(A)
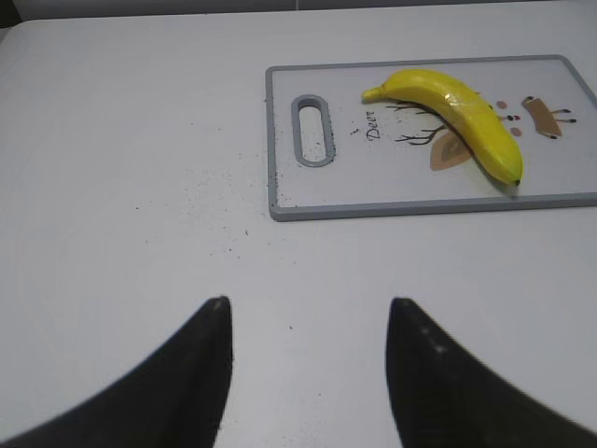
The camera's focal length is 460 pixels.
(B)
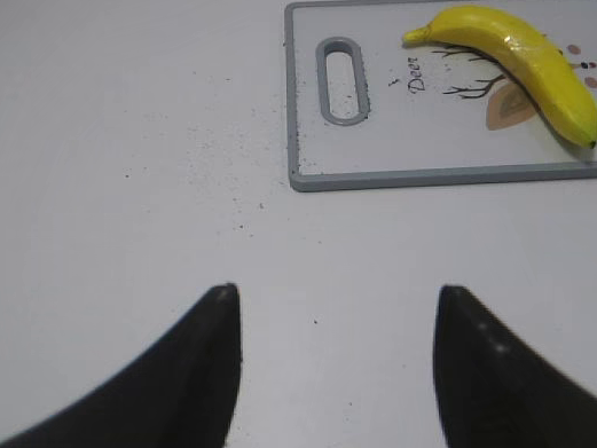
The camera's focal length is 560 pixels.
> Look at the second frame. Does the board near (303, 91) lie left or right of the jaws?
Left
